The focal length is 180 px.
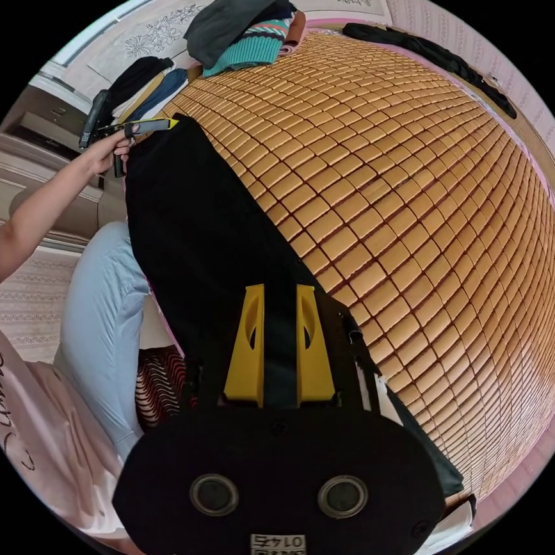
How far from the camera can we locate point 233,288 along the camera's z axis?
206 mm

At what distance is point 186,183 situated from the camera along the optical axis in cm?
24.6

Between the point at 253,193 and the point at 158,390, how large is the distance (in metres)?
0.458

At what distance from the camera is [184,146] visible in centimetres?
26.6

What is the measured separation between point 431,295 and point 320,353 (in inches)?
7.21

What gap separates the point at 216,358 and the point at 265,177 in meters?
0.225

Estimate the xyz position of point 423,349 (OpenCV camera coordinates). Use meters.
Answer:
(0.170, 0.081, 0.156)

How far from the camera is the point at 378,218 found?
184 mm

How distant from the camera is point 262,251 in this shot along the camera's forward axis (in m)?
0.202

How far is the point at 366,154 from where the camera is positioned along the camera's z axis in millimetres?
195

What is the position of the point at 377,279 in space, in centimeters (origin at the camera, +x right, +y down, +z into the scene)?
(10.8, 0.1, 17.7)

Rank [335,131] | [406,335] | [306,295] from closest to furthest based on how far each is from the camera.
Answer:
[306,295] < [406,335] < [335,131]

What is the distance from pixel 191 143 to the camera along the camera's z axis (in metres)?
0.263

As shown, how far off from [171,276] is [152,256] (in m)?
0.060

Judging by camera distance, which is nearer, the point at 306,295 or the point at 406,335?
the point at 306,295

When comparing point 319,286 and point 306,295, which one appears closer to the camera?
point 306,295

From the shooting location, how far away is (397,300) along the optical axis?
0.560 feet

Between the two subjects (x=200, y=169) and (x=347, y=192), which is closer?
(x=347, y=192)

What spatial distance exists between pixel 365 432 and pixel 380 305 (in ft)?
0.532

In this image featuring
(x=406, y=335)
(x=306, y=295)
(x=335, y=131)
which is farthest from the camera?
(x=335, y=131)

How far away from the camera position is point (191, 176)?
246 millimetres

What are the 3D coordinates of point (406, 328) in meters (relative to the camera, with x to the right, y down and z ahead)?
(0.144, 0.055, 0.165)

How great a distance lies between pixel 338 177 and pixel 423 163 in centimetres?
13.9
